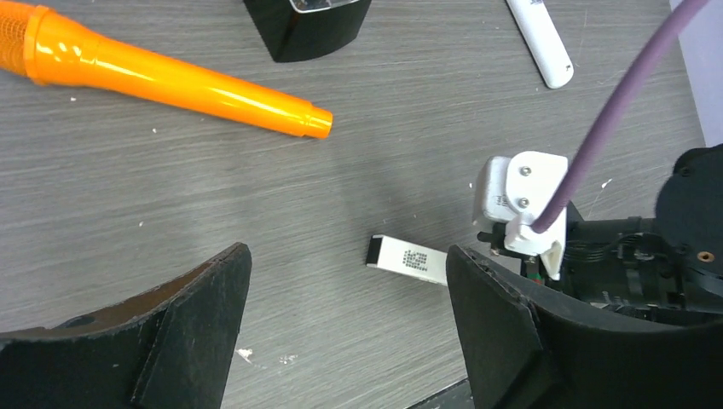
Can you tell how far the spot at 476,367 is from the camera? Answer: About 115 mm.
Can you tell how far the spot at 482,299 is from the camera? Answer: About 110 mm.
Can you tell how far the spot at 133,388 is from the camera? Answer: About 66 mm.
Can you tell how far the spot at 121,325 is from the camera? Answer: About 67 mm.
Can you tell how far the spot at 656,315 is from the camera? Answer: About 241 mm.
